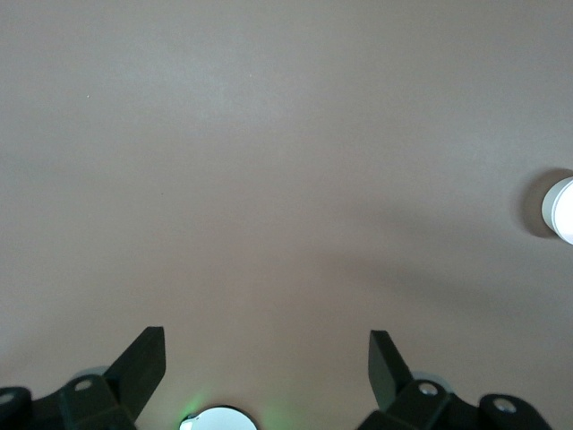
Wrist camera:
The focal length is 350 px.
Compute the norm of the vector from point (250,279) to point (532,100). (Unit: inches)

21.9 in or so.

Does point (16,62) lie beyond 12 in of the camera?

Yes.

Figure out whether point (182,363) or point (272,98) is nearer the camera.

It's point (272,98).

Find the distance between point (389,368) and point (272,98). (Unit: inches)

~20.6 in

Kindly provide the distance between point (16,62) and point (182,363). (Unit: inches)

It's about 24.3 in.

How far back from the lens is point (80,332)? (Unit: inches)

Close to 27.1 in.

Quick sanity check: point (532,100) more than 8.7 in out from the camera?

Yes.

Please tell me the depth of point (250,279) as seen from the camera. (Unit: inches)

Depth: 25.2 in.

